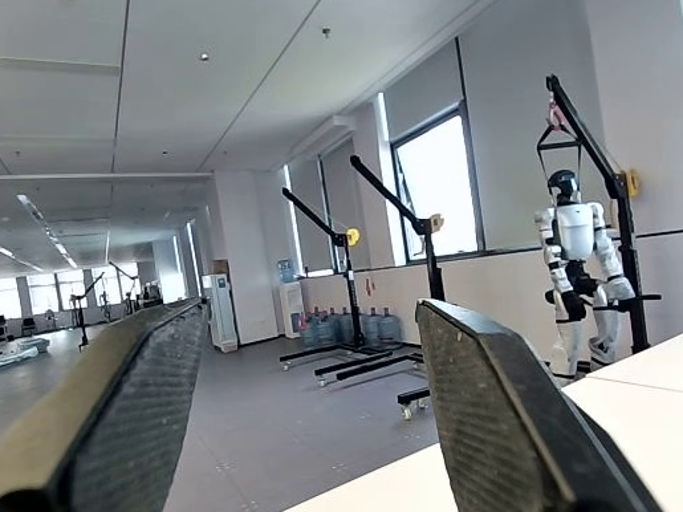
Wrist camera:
(1) Check: point x=482, y=398 nearer than 0.03 m to camera?
Solution: No.
(2) Find the distance between point x=462, y=474 and the camera. Answer in m. Reply in plain English.
Solution: About 0.076 m from the camera.
(3) At what distance from the camera does point x=142, y=476 appear (m)? Reply in plain English.
Solution: It's about 0.068 m away.
